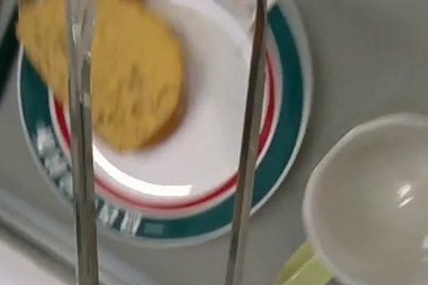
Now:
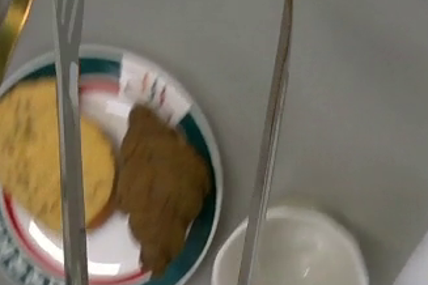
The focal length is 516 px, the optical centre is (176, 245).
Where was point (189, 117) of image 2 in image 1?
[276, 8]
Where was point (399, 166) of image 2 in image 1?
out of view
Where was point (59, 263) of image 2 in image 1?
[115, 183]
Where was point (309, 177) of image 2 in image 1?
[418, 87]
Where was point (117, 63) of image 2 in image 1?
out of view
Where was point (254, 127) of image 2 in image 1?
[354, 23]
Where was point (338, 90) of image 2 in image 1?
out of view
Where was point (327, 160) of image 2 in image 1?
out of view
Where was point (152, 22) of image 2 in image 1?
out of view
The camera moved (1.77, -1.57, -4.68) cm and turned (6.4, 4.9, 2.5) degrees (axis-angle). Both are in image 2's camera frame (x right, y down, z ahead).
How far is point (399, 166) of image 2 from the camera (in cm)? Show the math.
Match in image 1: out of view, so can't triangulate
Depth ≈ 34.7 cm
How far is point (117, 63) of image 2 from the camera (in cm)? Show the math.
Match in image 1: out of view, so can't triangulate
Depth ≈ 37.0 cm
